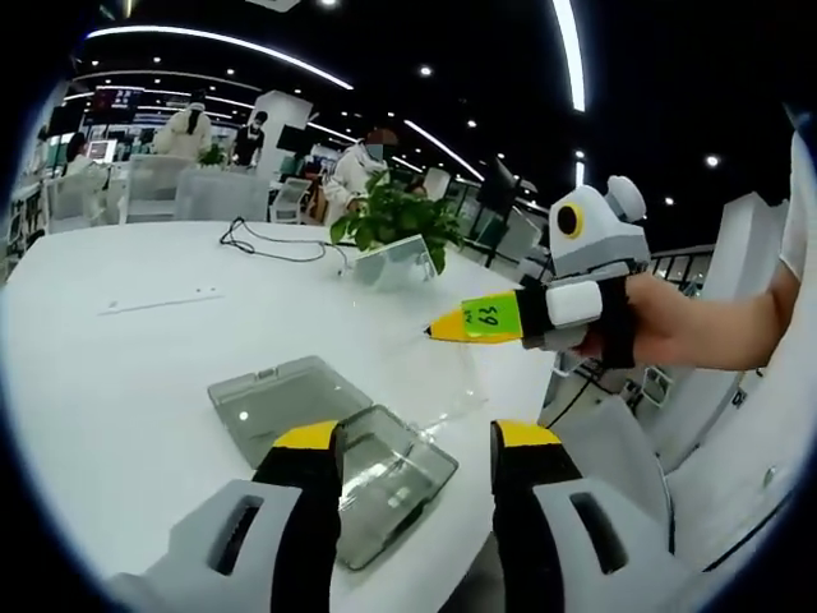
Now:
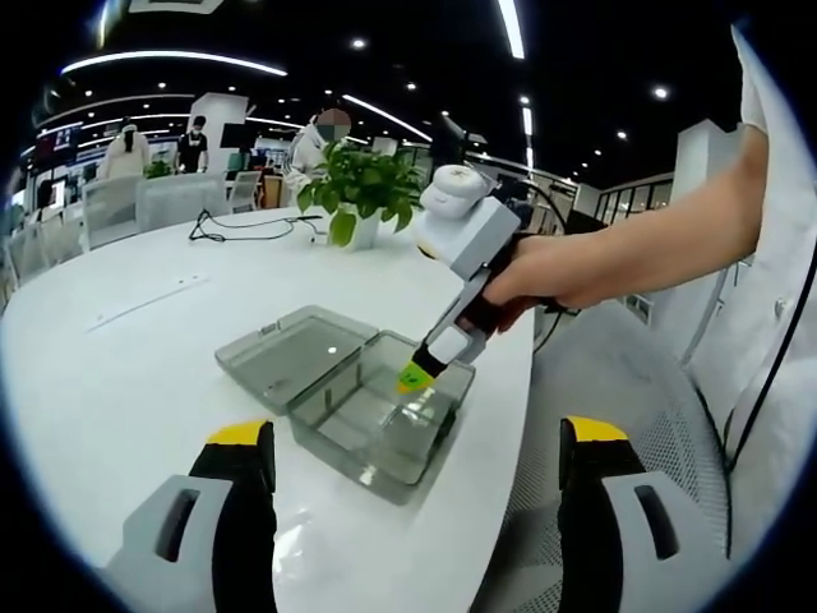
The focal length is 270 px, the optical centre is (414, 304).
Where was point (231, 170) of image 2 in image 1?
[283, 172]
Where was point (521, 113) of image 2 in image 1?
[574, 166]
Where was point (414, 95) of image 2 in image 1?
[473, 133]
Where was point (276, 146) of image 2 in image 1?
[333, 156]
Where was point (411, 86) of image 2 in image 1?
[472, 123]
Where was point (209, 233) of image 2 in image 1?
[240, 240]
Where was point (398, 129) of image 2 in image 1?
[453, 164]
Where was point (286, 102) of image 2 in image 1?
[349, 116]
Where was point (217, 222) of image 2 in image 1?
[251, 230]
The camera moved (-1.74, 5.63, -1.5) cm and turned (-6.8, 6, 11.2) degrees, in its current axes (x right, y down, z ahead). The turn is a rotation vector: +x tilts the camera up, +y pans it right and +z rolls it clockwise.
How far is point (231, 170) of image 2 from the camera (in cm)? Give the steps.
Match in image 1: (283, 172)
Lens distortion: too large to triangulate
Depth by eye ≈ 271.6 cm
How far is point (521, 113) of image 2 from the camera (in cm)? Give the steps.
Match in image 1: (574, 166)
Lens distortion: too large to triangulate
Depth by eye ≈ 352.2 cm
